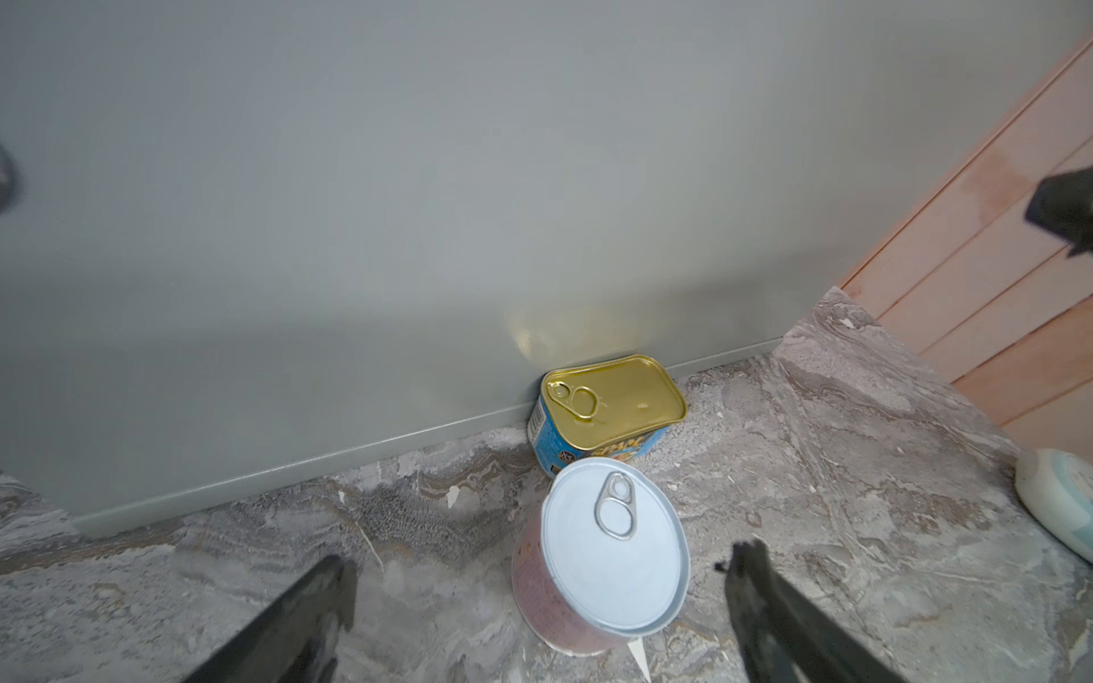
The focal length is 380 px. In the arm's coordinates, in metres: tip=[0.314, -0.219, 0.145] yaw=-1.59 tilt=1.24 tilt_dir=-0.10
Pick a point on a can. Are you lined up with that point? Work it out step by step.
Can: pixel (609, 562)
Where the gripper would land if it went straight down: (466, 662)
Offset right in the picture ≈ 0.055 m
Offset up in the picture ≈ 0.028 m
Picture right, in the arm's axes = (cos(yaw), sin(yaw)) = (cos(-1.59), sin(-1.59)) = (-0.019, -1.000)
Picture up, in the arm's axes = (-sin(yaw), cos(yaw)) = (1.000, -0.019)
Move = offset right · picture right + offset up · picture up = 0.055 · (-0.019, -1.000) + 0.028 · (1.000, -0.019) = (0.027, -0.056) m
New position = tip + move = (0.314, -0.219) + (0.027, -0.056) = (0.341, -0.275) m
Distance to move = √(0.027² + (-0.056)²) = 0.062 m
Lined up (within 0.02 m)? 0.062 ≥ 0.02, so no
